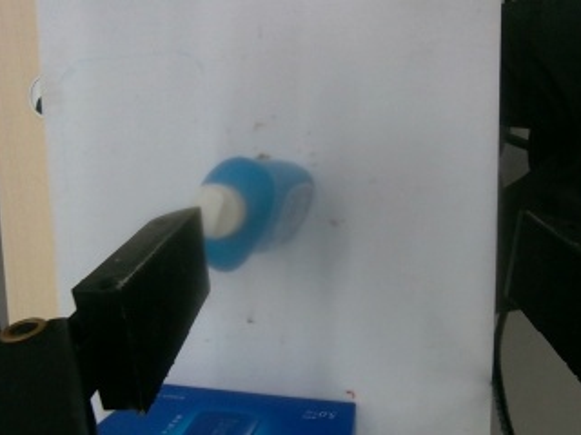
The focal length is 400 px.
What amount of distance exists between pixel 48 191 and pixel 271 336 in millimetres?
330

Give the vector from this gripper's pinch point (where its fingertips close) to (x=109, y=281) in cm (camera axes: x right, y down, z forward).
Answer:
(-5.0, 0.4, -3.8)

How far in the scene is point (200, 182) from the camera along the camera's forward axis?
1.450 feet

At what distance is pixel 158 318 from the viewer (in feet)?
0.278

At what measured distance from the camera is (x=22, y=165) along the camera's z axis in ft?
1.686

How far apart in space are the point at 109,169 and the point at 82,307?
1.427ft

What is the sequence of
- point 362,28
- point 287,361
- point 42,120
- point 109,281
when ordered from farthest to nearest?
point 42,120 → point 287,361 → point 362,28 → point 109,281

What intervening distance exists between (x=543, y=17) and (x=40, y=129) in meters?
0.608

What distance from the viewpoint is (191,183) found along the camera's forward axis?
0.445 meters

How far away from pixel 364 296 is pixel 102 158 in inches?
13.17

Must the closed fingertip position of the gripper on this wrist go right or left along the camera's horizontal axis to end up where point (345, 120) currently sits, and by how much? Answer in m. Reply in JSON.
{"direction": "right", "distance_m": 0.039}

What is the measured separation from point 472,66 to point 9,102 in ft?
1.782

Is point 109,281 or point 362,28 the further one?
point 362,28

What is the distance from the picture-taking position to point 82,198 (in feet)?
1.570

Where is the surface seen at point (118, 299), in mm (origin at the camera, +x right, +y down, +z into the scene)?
(-30, 15, 72)

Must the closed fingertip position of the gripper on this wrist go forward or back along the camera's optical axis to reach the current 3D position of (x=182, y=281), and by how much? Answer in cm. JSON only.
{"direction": "back", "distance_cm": 1.7}

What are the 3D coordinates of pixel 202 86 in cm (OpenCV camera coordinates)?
(-9.4, -14.2, 43.3)

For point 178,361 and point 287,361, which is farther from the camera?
point 178,361

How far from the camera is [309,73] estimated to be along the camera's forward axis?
40.6 cm

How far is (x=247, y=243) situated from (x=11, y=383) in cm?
19.6

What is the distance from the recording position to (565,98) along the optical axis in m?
0.445

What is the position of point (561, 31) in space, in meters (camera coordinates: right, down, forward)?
(0.306, -0.210, 0.420)

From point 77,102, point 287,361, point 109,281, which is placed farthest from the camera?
point 77,102

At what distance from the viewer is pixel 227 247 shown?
0.244 m

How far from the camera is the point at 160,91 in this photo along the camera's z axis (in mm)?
444

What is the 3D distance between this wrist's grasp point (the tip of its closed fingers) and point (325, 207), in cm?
30.2

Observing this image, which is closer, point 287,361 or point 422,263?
point 422,263
